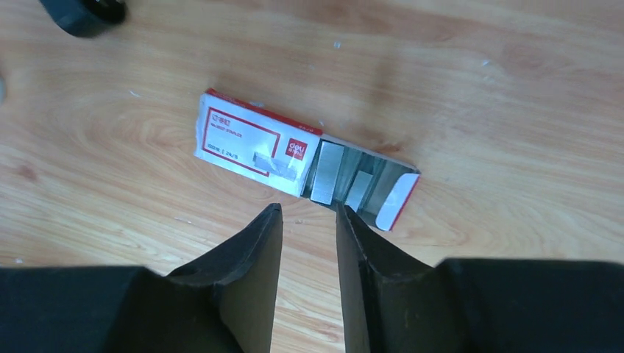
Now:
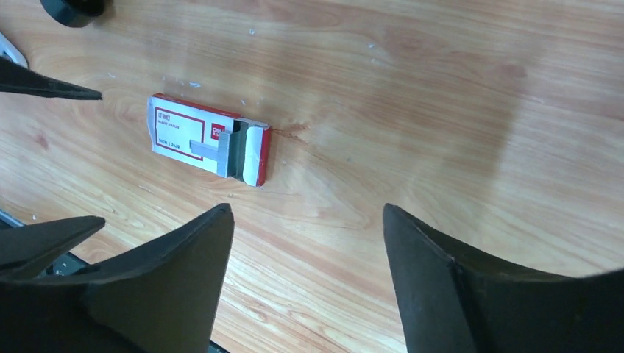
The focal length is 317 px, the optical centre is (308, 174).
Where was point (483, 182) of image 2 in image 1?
[591, 194]
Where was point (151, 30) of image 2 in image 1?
[196, 40]
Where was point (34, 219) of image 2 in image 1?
[21, 262]
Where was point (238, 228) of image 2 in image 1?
[307, 254]
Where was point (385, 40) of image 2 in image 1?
[502, 58]
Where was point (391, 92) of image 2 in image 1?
[503, 111]
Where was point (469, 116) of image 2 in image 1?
[585, 133]
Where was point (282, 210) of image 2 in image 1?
hidden
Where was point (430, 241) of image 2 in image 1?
on the gripper
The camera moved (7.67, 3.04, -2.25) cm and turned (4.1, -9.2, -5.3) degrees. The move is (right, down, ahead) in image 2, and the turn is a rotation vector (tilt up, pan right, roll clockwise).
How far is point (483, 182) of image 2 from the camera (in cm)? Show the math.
Same point in image 1: (591, 194)
Lens distortion: small
Corrected for the turn = (591, 194) rotated by (-4.1, 9.2, 5.3) degrees = (698, 257)
Shift in x = 698 - 483 = 215 px
Pixels from centre = 698 - 308 = 390 px
Depth = (focal length * move right - pixels from centre * move ahead) / shift = (317 * 7.67 - 390 * (-2.25)) / 215 = (2431.39 - (-877.5)) / 215 = 3308.89 / 215 = 15.4 cm
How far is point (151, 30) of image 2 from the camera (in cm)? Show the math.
Same point in image 1: (196, 40)
Lens distortion: small
Corrected for the turn = (196, 40) rotated by (-4.1, 9.2, 5.3) degrees = (264, 64)
Shift in x = 264 - 151 = 113 px
Pixels from centre = 264 - 308 = -44 px
Depth = (focal length * move right - pixels from centre * move ahead) / shift = (317 * 7.67 - (-44) * (-2.25)) / 113 = (2431.39 - 99) / 113 = 2332.39 / 113 = 20.6 cm
